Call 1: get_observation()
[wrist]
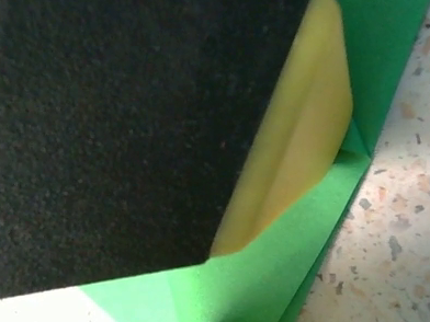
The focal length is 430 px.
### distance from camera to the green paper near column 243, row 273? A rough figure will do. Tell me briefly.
Around 100 millimeters.

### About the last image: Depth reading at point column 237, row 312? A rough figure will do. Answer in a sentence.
The camera is 101 millimeters from point column 237, row 312.

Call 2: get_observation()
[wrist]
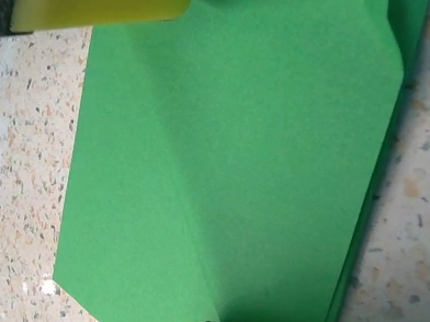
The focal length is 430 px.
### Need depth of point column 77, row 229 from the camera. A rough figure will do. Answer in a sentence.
I'd say 134 millimeters.

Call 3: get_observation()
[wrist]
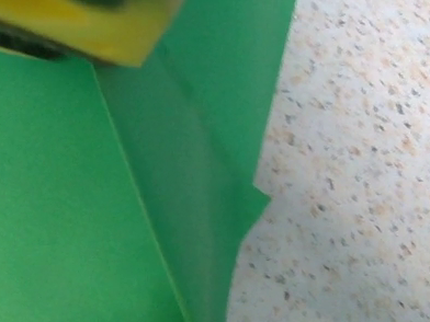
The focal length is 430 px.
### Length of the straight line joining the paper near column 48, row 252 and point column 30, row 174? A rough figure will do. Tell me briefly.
Estimated: 24 millimeters.

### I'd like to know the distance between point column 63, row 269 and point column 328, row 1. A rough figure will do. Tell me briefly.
~154 millimeters

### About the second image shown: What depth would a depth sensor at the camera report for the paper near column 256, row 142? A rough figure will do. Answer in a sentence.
The paper near column 256, row 142 sits about 87 millimeters away.

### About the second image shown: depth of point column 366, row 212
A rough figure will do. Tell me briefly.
75 millimeters or so.

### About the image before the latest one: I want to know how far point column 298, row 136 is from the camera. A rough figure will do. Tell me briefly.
82 millimeters or so.

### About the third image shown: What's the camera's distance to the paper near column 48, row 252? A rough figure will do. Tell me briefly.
Roughly 124 millimeters.

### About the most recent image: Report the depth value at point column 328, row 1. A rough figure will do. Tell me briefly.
About 192 millimeters from the camera.

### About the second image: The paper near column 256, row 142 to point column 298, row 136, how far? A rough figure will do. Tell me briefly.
Straight line: 10 millimeters.

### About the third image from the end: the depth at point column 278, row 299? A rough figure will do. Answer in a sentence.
That's 95 millimeters.

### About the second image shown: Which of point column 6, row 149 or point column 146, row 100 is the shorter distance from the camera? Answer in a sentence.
It's point column 146, row 100.

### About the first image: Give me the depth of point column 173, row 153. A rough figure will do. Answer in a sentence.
The camera is 48 millimeters from point column 173, row 153.

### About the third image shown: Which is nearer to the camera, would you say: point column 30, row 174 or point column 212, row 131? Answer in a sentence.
That would be point column 30, row 174.

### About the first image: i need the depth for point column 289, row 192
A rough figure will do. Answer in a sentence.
Point column 289, row 192 sits about 66 millimeters away.

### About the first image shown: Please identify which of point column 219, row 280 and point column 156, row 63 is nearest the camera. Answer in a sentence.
The closer one is point column 156, row 63.

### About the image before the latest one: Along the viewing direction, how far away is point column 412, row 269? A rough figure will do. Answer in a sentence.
Its depth is about 70 millimeters.

